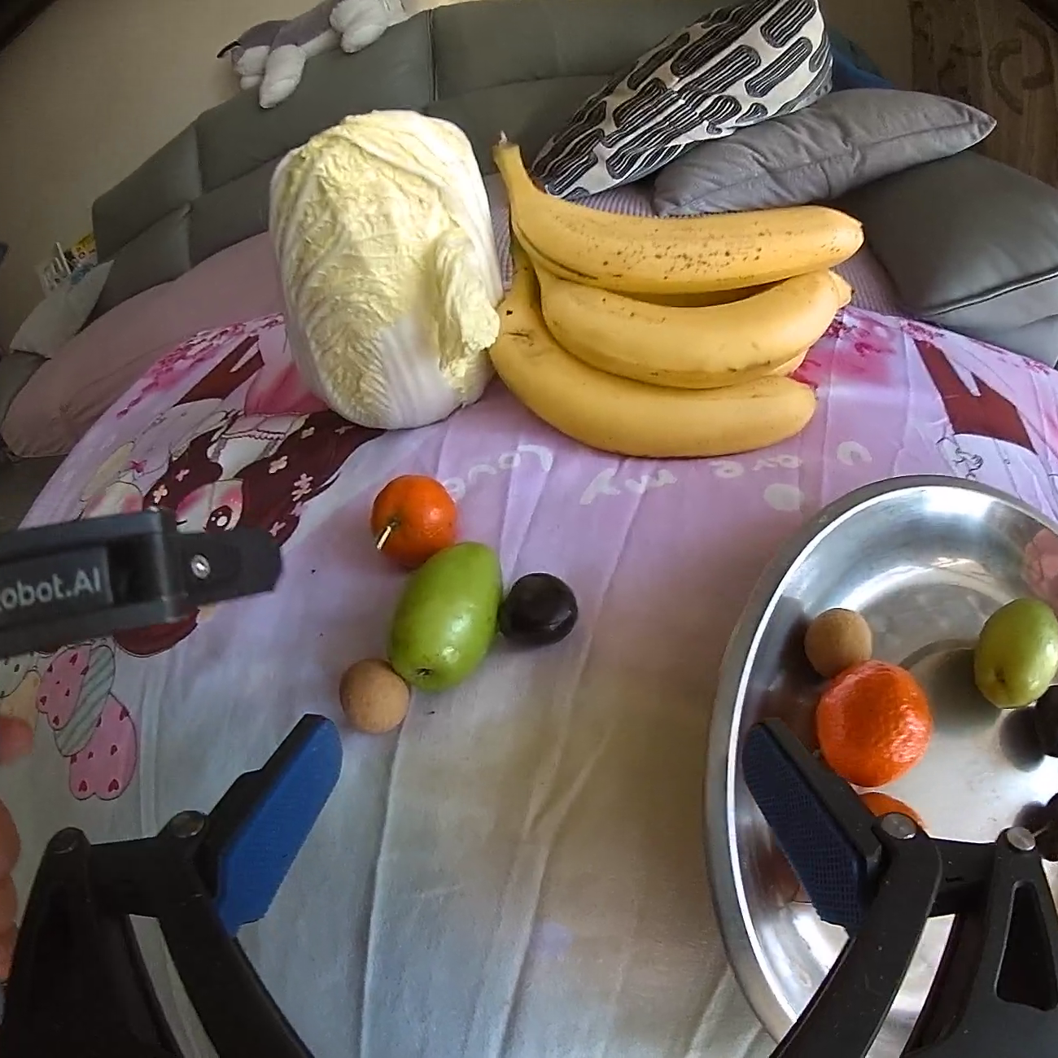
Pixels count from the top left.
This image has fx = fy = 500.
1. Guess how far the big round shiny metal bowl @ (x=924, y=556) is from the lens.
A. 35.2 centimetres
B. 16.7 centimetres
B
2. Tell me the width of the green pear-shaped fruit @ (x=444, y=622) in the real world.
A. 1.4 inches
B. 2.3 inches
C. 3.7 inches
A
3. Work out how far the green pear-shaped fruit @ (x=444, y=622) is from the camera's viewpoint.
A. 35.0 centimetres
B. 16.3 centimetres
B
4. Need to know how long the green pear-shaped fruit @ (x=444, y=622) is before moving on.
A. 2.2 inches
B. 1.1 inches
A
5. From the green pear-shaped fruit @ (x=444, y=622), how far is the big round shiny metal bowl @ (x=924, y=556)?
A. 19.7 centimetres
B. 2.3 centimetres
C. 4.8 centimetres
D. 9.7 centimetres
A
